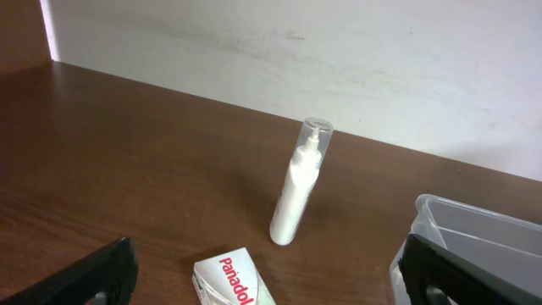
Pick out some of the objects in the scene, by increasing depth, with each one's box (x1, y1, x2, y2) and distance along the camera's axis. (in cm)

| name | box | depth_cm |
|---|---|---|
| white Panadol box | [192, 248, 275, 305] | 23.2 |
| white plastic bottle | [270, 118, 333, 246] | 25.7 |
| clear plastic container | [390, 195, 542, 305] | 28.1 |

